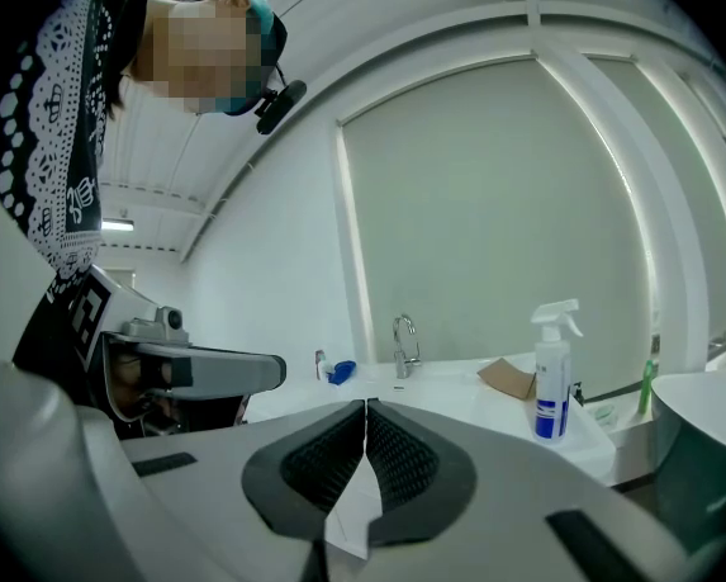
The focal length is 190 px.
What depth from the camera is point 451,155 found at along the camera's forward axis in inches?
33.71

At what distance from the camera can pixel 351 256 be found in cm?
105.5

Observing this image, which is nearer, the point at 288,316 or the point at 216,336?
the point at 288,316

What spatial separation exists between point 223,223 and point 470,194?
249.0 centimetres

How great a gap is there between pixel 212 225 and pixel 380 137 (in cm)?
248.3

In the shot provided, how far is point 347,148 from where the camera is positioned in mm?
1222

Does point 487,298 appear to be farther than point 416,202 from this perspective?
No

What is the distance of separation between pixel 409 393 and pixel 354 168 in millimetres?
1350

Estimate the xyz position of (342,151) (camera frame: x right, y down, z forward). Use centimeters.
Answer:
(-15.0, -101.6, 121.9)

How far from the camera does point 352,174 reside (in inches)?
46.40

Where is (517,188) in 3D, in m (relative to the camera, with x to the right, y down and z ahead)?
(0.724, -0.500, 0.692)

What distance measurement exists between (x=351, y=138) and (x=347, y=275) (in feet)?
3.53

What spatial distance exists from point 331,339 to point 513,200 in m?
1.14

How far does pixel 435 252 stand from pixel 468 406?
692 mm

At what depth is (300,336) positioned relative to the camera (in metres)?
1.10

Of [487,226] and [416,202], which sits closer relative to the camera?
[487,226]

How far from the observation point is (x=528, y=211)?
668 millimetres

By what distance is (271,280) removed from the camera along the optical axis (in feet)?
4.22

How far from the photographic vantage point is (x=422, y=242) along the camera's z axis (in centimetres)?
92.7

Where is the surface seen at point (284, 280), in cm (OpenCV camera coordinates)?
(-52.0, -7.1, 120.8)

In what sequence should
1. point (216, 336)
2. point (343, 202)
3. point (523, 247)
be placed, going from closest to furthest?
1. point (523, 247)
2. point (343, 202)
3. point (216, 336)

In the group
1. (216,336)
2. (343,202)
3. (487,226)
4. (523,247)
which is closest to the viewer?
(523,247)

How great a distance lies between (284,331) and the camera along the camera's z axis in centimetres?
118.6
